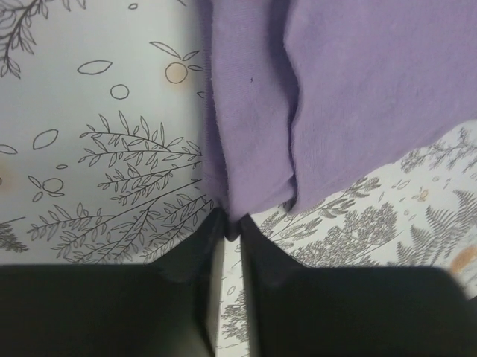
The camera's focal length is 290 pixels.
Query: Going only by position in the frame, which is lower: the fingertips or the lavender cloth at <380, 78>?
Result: the fingertips
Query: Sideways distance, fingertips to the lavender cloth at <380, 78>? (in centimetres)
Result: right by 7.1 centimeters
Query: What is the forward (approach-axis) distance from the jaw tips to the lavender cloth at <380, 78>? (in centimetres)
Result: approximately 4.3 centimeters
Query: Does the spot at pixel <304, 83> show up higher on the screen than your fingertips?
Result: yes
